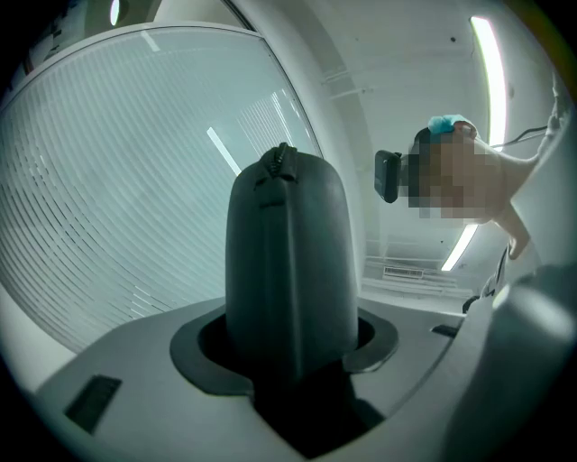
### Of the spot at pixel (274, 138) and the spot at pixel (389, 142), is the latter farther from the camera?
Yes

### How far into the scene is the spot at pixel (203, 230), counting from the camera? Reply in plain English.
The camera is 40.0 cm from the spot at pixel (203, 230).

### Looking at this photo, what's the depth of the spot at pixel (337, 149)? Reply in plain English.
The spot at pixel (337, 149) sits about 135.4 cm away.

